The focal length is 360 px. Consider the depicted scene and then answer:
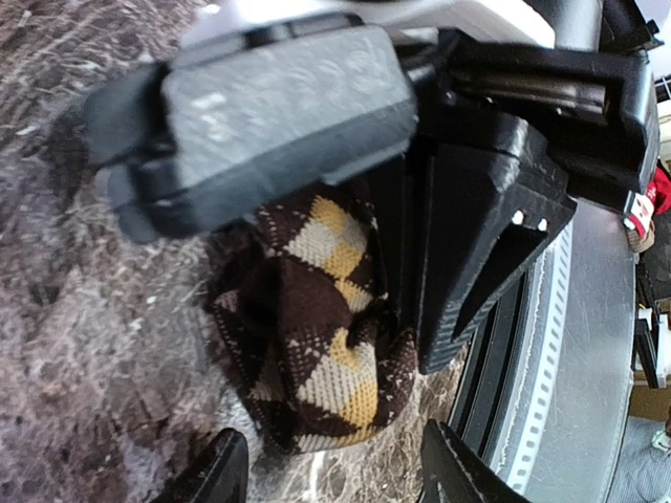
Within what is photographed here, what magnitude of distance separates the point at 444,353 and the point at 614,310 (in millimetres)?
434

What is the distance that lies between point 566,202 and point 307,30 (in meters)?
0.103

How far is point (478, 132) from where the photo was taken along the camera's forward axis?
2.88 inches

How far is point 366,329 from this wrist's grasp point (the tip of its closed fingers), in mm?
38

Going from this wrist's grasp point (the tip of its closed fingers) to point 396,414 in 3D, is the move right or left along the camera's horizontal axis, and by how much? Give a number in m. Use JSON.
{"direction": "right", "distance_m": 0.019}

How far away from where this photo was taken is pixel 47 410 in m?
0.077

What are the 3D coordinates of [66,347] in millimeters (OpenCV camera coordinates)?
(-76, 28, 84)

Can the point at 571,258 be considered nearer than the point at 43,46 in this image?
No

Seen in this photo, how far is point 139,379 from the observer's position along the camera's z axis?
0.095 meters

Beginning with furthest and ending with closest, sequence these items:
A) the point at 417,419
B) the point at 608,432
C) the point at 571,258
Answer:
the point at 608,432, the point at 571,258, the point at 417,419

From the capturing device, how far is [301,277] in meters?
0.101

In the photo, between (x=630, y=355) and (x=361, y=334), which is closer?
(x=361, y=334)

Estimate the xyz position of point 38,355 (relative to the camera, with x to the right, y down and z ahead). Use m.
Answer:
(-0.084, 0.030, 0.078)

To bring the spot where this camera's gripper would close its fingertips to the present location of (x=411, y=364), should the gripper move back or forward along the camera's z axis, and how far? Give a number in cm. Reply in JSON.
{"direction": "forward", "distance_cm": 1.9}

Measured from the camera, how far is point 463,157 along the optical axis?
0.077 metres

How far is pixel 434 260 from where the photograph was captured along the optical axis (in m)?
0.094

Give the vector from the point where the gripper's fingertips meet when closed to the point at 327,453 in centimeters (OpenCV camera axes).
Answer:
(-0.2, 2.4, 3.3)

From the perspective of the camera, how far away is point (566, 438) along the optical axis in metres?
0.247

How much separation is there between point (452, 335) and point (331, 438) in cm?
5.3

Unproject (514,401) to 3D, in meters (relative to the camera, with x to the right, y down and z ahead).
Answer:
(0.121, 0.096, 0.197)

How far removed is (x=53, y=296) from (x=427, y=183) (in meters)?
0.109

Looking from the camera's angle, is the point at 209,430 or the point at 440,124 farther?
the point at 209,430

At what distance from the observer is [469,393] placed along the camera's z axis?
0.176m

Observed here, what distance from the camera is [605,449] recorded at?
33.4 cm

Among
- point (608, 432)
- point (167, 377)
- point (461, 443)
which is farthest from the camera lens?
point (608, 432)

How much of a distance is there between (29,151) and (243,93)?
93mm

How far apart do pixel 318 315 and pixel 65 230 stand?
80 millimetres
